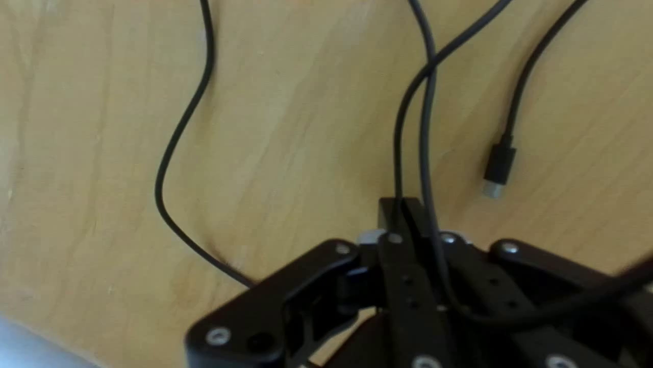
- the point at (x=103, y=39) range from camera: 177 millimeters
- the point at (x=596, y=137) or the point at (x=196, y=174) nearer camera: the point at (x=596, y=137)
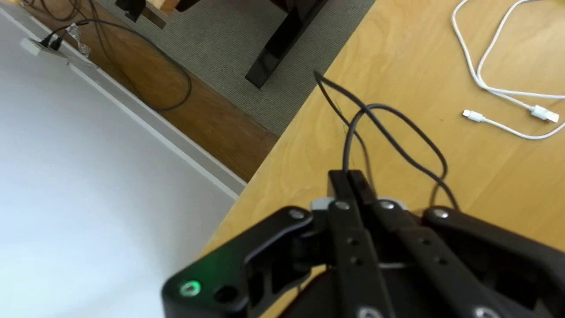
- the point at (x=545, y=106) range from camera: 416 millimeters
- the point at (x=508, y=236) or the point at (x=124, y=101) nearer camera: the point at (x=508, y=236)
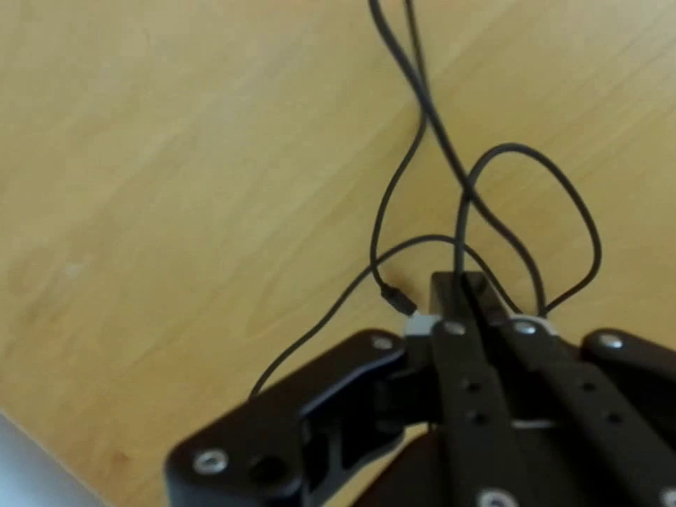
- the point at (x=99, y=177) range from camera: 300 millimeters
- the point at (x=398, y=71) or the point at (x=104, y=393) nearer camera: the point at (x=398, y=71)
